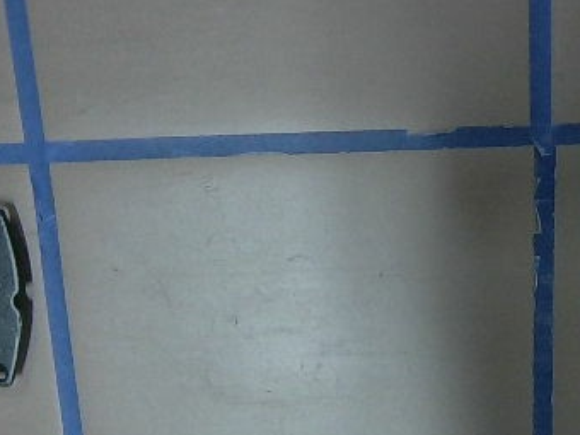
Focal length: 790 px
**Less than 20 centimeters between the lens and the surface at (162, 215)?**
No.

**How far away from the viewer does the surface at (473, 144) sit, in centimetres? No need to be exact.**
37 centimeters.

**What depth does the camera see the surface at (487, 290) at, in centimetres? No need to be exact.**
37 centimeters.

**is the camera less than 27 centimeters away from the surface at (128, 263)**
No.

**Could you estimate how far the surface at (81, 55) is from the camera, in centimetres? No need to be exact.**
39 centimeters.

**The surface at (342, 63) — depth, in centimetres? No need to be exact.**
37 centimeters.

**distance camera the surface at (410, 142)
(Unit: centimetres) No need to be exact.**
37 centimeters.

